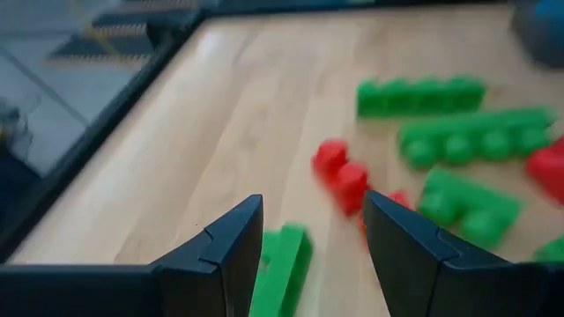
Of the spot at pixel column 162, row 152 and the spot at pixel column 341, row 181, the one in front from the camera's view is the spot at pixel column 341, row 181.
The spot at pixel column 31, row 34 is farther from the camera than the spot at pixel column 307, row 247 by 116.9 in.
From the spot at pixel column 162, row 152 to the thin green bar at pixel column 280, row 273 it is 8.7 in.
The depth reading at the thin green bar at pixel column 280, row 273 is 7.7 in.
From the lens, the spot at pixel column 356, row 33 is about 17.3 in away.
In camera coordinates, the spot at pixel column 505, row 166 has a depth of 10.0 in.
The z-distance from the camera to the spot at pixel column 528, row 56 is 13.5 in.
